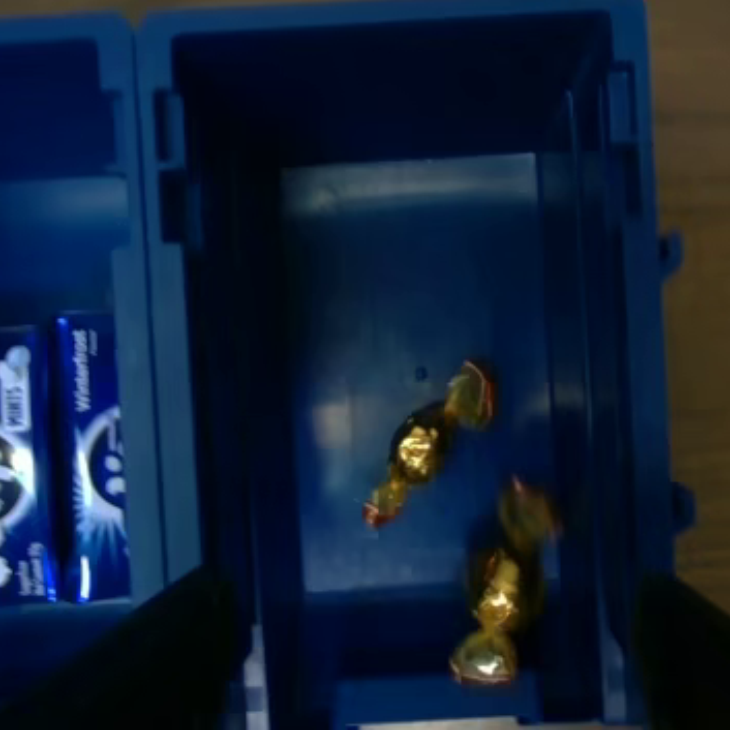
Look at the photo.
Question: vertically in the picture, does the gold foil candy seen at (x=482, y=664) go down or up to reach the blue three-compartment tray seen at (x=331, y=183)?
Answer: up

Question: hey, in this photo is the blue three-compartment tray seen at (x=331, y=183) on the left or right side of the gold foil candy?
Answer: left

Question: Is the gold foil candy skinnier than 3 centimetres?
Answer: Yes.

